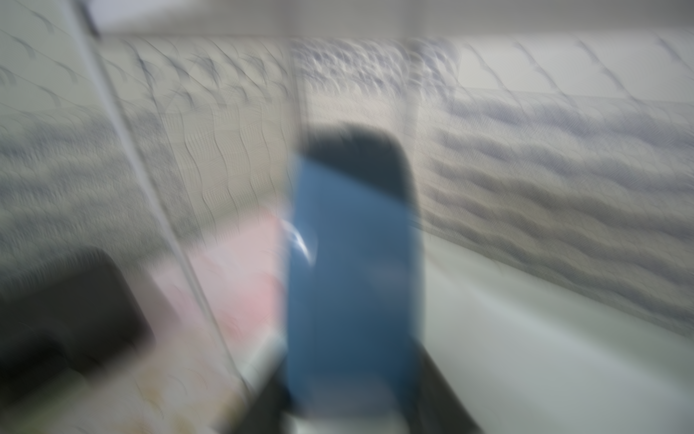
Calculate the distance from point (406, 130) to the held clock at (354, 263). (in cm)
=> 19.1 cm.
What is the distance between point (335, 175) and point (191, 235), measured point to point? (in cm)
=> 60.5 cm.
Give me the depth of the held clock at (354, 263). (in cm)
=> 6.6 cm.
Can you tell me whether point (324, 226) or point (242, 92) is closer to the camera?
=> Point (324, 226).
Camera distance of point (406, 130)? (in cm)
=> 22.8 cm.
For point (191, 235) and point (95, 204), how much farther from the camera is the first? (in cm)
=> 14.4 cm.
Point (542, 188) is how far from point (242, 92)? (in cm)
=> 62.0 cm.
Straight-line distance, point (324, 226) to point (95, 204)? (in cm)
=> 55.2 cm.
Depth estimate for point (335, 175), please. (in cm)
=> 7.4 cm.
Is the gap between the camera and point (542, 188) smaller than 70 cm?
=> Yes.
